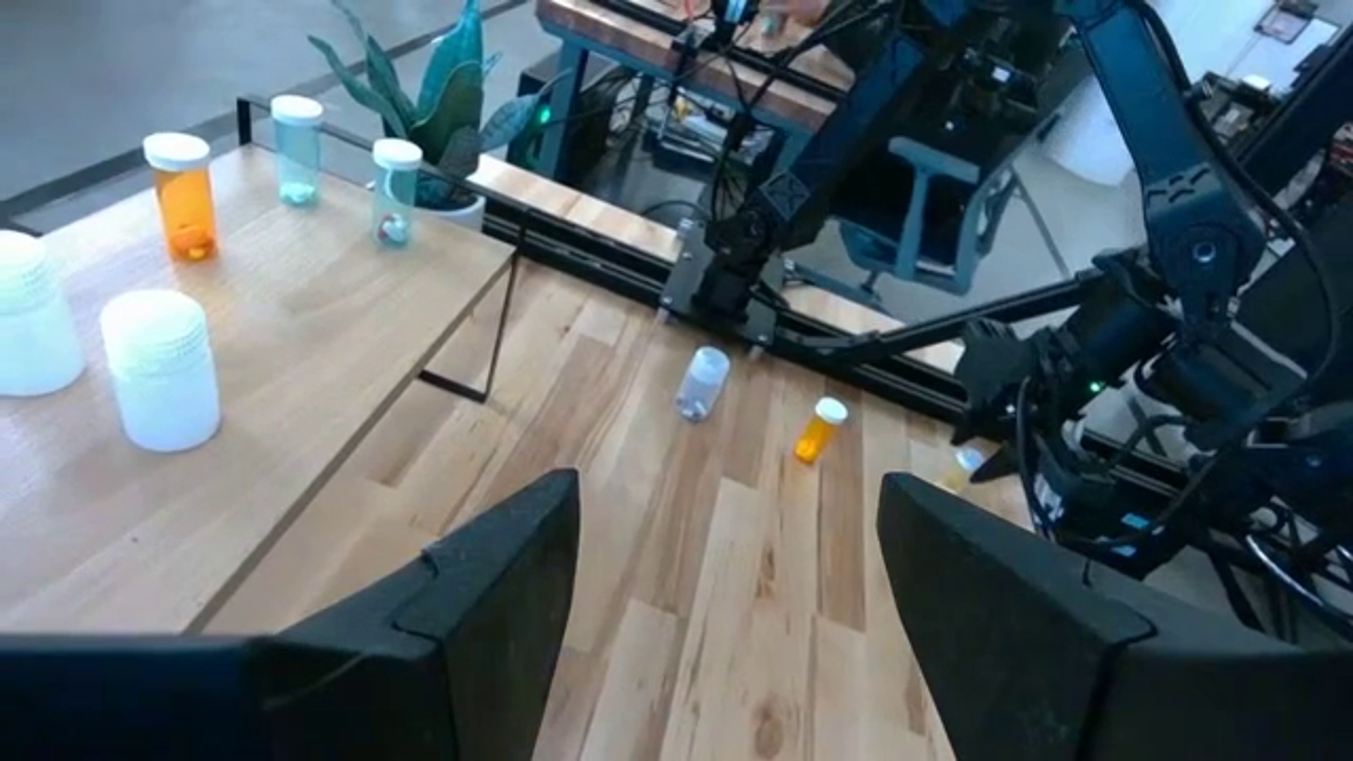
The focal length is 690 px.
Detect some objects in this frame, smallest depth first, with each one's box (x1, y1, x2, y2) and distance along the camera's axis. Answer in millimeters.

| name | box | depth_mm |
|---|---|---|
| clear pill bottle | [99, 290, 220, 452] | 260 |
| orange pill bottle | [144, 133, 218, 262] | 335 |
| clear pill bottle | [372, 140, 423, 247] | 398 |
| clear pill bottle | [271, 95, 323, 207] | 402 |
| green potted plant | [309, 0, 550, 228] | 539 |
| orange pill bottle | [795, 397, 848, 465] | 603 |
| clear pill bottle | [676, 347, 731, 423] | 606 |
| clear pill bottle | [934, 446, 985, 495] | 706 |

